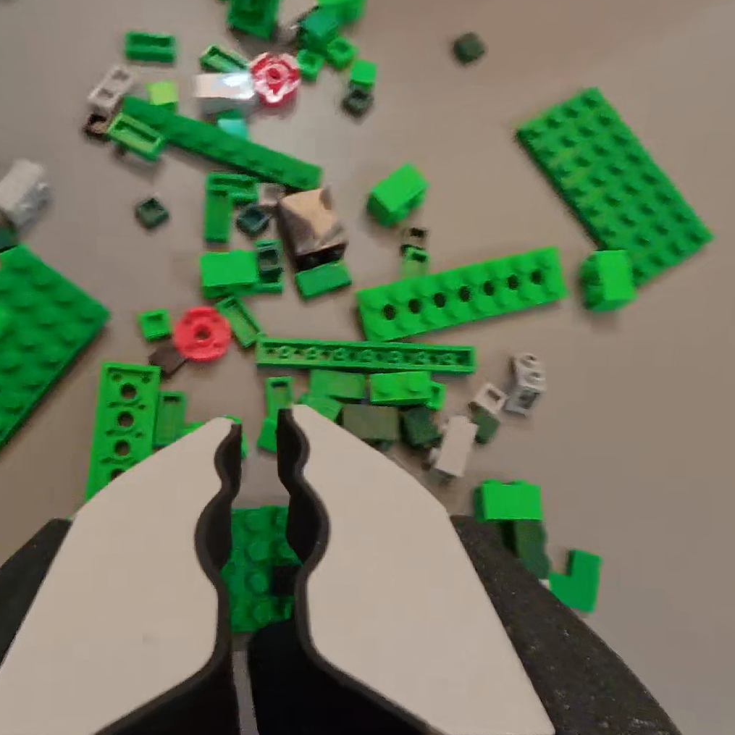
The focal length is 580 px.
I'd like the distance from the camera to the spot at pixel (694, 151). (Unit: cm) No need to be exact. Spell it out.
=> twenty-three centimetres
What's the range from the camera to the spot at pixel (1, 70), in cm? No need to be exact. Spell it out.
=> eighteen centimetres
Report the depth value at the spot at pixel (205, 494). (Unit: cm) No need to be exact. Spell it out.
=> nine centimetres
